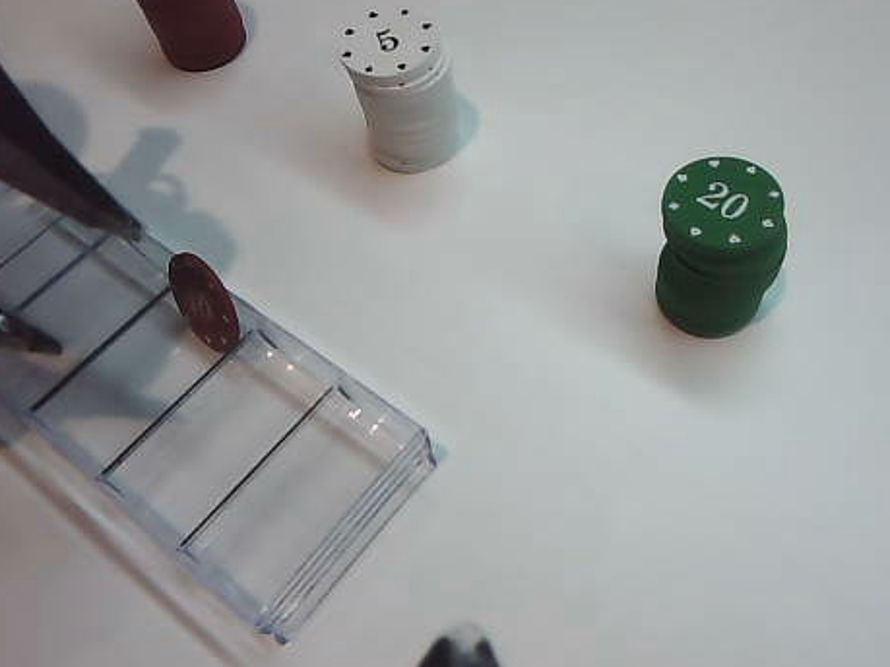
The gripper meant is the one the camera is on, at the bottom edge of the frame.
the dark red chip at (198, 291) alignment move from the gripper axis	Left 11.8 centimeters / down 8.0 centimeters.
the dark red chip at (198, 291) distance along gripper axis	20.3 centimeters.
